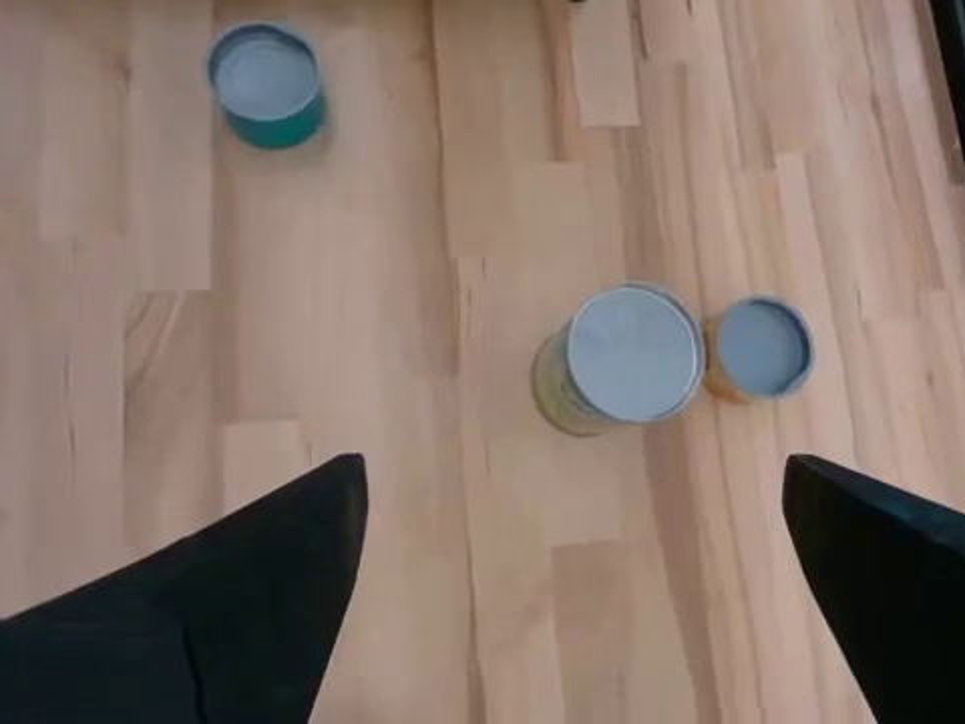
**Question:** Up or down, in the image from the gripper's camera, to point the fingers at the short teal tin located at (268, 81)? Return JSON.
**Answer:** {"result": "up"}

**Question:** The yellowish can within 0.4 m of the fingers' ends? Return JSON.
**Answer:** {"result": true}

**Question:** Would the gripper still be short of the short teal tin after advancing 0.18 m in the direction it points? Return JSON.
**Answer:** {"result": true}

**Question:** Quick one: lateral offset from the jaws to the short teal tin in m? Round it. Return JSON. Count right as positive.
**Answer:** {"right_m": -0.16}

